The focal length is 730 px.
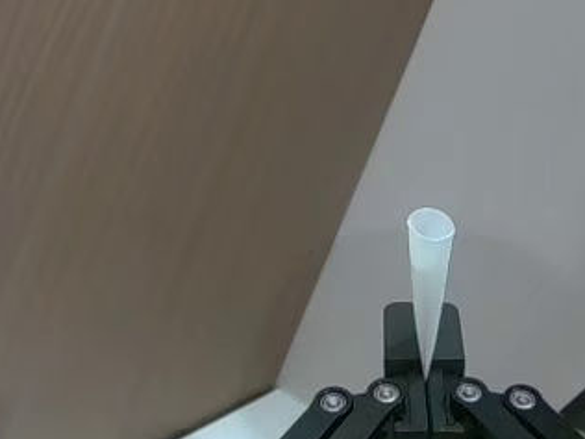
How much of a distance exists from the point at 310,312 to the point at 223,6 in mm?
454

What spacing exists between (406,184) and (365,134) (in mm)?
67

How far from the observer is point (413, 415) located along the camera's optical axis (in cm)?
15.7

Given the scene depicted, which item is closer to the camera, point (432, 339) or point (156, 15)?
point (432, 339)

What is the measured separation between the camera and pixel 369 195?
0.77 m

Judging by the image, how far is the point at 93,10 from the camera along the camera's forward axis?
36.7 cm

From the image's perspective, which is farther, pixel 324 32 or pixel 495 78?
pixel 495 78

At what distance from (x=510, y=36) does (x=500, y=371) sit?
0.33 meters

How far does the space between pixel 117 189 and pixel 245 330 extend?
311 millimetres

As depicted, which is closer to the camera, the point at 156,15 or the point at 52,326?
the point at 156,15

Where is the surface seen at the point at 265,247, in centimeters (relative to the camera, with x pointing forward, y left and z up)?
(67.4, 2.2, -2.4)

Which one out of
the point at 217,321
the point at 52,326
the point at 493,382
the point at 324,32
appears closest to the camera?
the point at 52,326

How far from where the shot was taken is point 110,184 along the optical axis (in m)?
0.45

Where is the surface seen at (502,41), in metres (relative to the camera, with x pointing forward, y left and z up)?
(0.663, -0.199, 0.168)

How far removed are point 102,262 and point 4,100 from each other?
6.04 inches

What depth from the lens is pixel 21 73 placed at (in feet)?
1.15

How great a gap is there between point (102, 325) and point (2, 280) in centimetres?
11.7

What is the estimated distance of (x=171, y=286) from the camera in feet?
1.87

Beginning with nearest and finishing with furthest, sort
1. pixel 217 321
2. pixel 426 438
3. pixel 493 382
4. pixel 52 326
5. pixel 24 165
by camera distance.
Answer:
pixel 426 438 → pixel 24 165 → pixel 52 326 → pixel 217 321 → pixel 493 382

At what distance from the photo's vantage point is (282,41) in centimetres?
53.0

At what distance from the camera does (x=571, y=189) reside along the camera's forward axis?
2.178 ft

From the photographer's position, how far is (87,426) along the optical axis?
565 mm

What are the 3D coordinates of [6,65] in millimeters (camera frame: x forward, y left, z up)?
(342, 127, 70)
